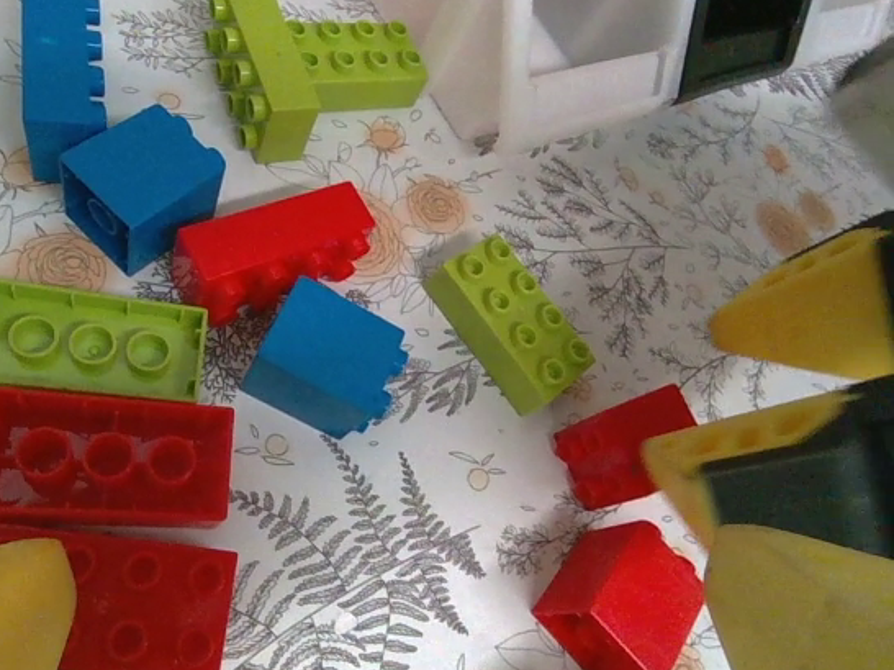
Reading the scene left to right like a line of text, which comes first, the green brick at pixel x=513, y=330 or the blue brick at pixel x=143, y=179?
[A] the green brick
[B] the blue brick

B

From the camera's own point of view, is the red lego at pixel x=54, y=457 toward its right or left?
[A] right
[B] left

B

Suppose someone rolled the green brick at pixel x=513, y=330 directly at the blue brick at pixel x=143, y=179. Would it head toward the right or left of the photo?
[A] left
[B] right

A

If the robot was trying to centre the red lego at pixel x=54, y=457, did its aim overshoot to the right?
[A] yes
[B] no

A

